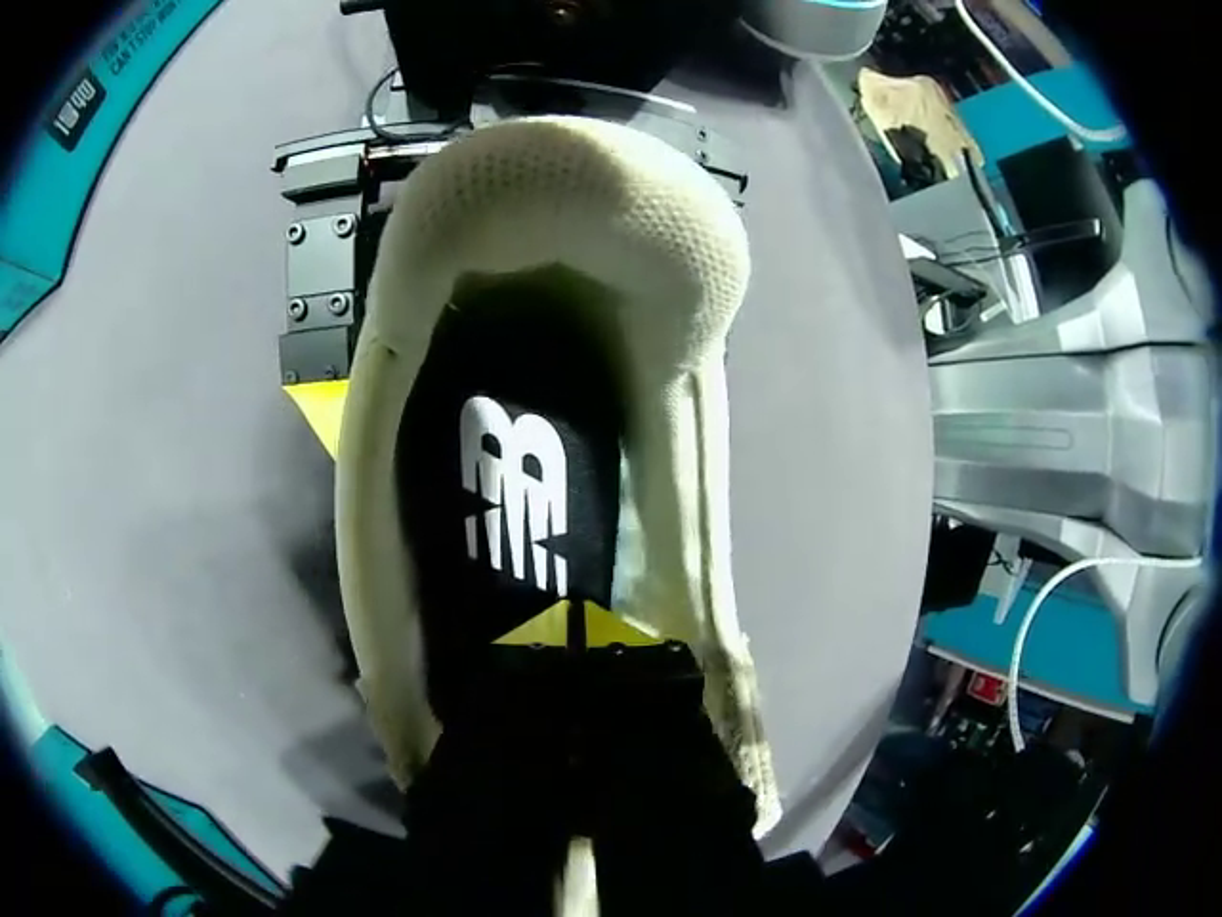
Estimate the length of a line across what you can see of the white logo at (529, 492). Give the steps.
Actual size ≈ 2.5 cm
Edge pixels: (474, 492), (566, 492)
Size in pixels = 566 - 474 = 92 px
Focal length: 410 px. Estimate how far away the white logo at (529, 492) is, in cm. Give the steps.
Depth = focal length · actual size / size in pixels = 410 · 2.5 / 92 = 11.1 cm
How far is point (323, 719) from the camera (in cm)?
12.4
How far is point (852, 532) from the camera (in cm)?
21.4
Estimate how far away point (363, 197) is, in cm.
7.9
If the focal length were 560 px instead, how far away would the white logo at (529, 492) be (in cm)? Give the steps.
Depth = focal length · actual size / size in pixels = 560 · 2.5 / 92 = 15.2 cm
